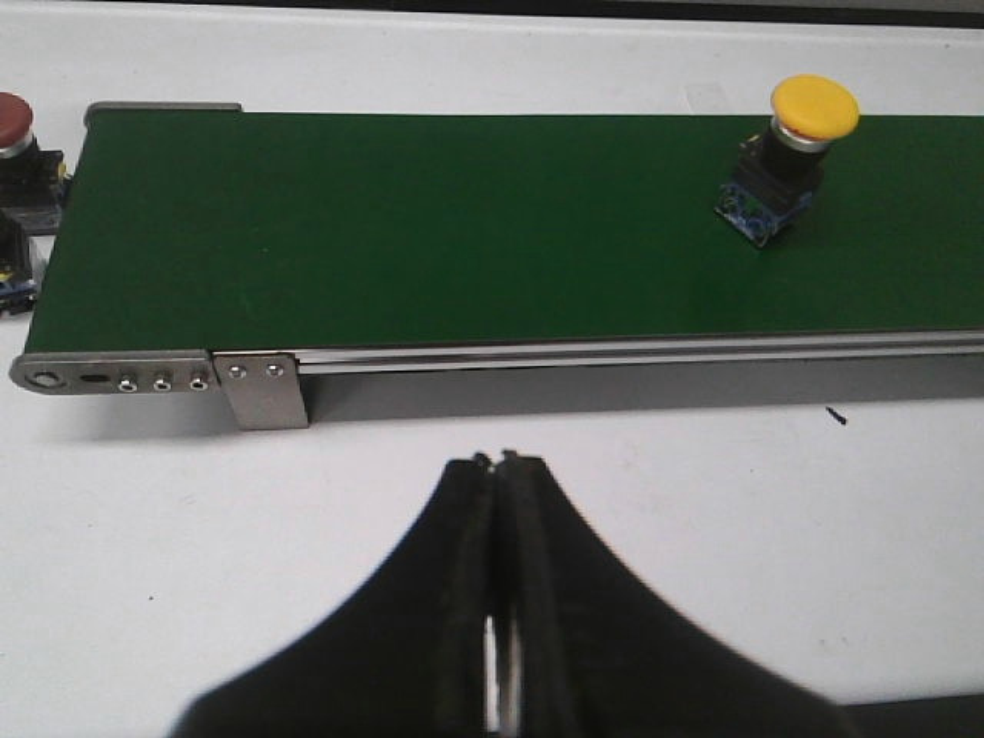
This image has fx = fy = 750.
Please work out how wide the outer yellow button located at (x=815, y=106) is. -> That'd be about 0.037 m.
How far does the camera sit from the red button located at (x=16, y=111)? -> 0.380 m from the camera.
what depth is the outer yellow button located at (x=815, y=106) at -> Estimated at 0.328 m.
